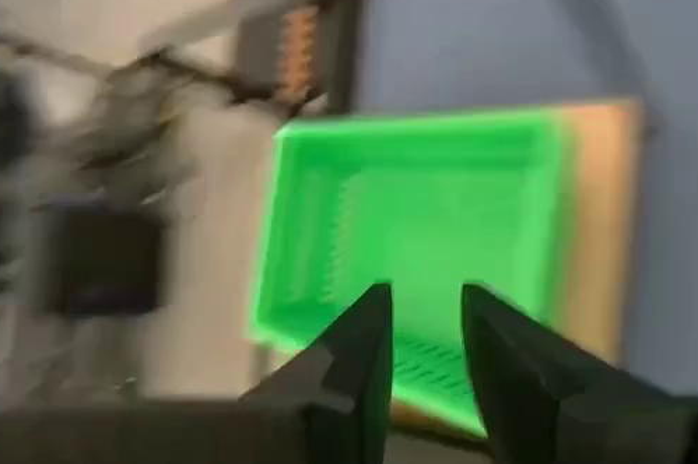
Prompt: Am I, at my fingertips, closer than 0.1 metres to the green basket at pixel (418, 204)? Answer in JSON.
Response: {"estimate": false}

